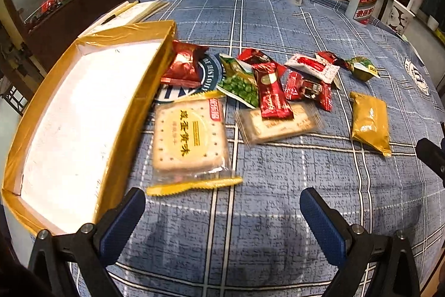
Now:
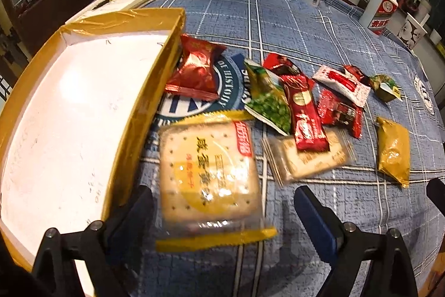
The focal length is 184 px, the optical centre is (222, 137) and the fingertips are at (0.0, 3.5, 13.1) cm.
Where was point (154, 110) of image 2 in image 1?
[151, 97]
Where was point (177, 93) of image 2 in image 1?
[169, 83]
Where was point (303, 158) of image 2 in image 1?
[267, 124]
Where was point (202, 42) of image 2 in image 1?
[187, 44]
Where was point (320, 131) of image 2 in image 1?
[283, 102]
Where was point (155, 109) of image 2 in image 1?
[152, 96]
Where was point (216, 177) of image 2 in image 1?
[192, 136]
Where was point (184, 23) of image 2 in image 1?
[175, 32]
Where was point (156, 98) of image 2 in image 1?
[153, 88]
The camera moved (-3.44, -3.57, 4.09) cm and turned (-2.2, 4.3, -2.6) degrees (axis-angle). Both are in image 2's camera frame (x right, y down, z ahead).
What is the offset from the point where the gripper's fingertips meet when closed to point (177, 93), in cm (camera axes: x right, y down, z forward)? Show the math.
In image 1: (169, 83)
Lens distortion: too large to triangulate
Depth by eye ~ 16.0 cm
Right of the camera ~ -4.1 cm
Down from the camera ~ -4.0 cm
Offset = (right, down, depth) - fingertips = (-4.1, -4.0, 16.0) - (0.0, 3.5, 13.1) = (-4.1, -7.5, 2.9) cm
If I closed now, would that point be between the fingertips? no
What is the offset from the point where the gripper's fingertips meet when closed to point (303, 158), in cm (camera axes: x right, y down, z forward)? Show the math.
In image 1: (267, 124)
Lens distortion: too large to triangulate
Depth by eye ~ 14.0 cm
Right of the camera ~ 6.6 cm
Down from the camera ~ 1.7 cm
Offset = (right, down, depth) - fingertips = (6.6, 1.7, 14.0) - (0.0, 3.5, 13.1) = (6.6, -1.8, 0.9) cm
If I closed now, would that point be between the fingertips? no
